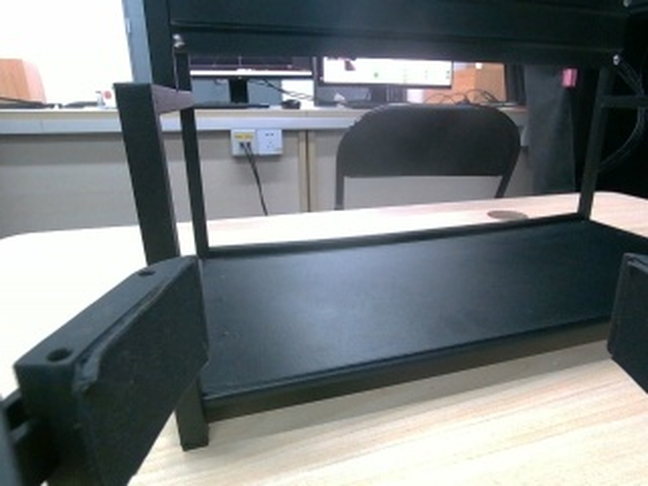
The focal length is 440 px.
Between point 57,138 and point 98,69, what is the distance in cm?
227.6

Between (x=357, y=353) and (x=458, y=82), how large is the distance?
7.126ft

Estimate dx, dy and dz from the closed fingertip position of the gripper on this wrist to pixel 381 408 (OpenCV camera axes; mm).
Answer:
(6, 67, 86)

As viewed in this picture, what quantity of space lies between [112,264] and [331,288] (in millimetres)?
208

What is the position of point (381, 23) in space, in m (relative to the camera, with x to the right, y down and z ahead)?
(0.041, -0.154, 0.307)

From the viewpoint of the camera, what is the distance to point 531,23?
330mm

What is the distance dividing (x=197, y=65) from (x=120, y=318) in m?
1.877

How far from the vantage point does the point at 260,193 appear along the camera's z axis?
5.290 feet

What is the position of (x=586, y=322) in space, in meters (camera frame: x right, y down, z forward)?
(0.145, 0.045, 0.231)

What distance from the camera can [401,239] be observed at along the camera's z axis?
38.5 cm

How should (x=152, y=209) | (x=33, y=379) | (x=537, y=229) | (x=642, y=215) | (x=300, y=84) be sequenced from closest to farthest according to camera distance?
(x=33, y=379)
(x=152, y=209)
(x=537, y=229)
(x=642, y=215)
(x=300, y=84)

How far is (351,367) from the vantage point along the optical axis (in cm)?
20.2

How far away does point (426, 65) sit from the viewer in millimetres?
1894

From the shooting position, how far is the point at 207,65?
1.765m

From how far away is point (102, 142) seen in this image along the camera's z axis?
1430 millimetres

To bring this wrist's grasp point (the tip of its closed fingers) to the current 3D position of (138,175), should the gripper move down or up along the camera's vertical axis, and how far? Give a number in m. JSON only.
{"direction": "up", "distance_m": 0.029}

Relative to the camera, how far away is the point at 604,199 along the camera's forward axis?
593 mm

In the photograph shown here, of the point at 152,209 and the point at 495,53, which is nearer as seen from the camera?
the point at 152,209

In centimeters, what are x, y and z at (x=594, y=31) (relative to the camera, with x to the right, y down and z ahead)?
(22.5, -17.7, 34.6)

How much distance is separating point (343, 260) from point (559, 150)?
54.96 inches

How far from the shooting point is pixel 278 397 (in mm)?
204

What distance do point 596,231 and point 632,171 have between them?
4.118ft

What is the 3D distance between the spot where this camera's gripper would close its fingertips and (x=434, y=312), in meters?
0.157

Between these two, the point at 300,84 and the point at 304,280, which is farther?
the point at 300,84

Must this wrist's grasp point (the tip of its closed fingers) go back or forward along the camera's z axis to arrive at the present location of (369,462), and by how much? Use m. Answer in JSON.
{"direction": "forward", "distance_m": 0.056}

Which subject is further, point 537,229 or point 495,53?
point 537,229

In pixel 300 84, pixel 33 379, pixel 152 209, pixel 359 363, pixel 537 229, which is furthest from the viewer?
pixel 300 84
